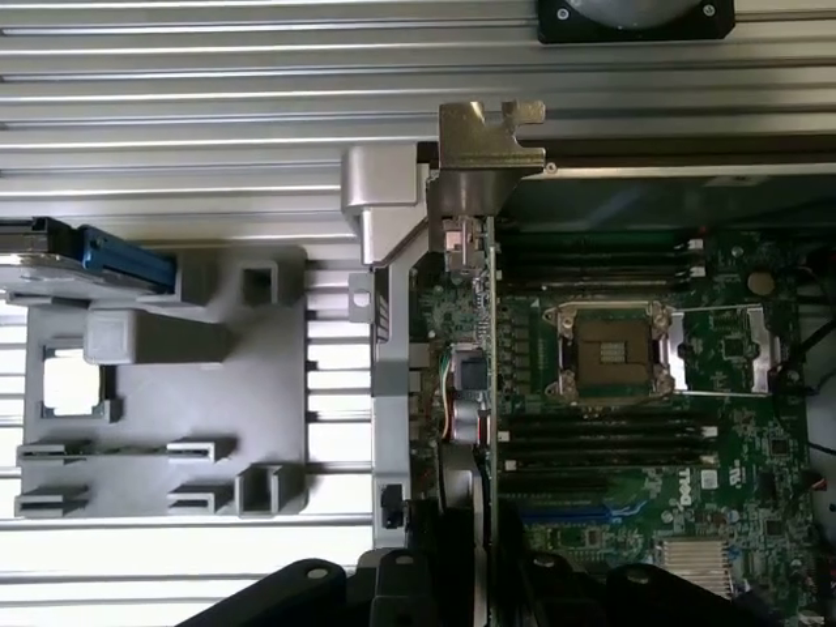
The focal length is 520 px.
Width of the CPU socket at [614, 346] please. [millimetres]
80mm
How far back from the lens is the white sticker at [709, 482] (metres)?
0.375m
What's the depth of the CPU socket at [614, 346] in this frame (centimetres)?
38.2cm
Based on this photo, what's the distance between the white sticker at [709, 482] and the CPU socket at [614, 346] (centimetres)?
12.1cm
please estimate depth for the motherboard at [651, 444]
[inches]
14.7in
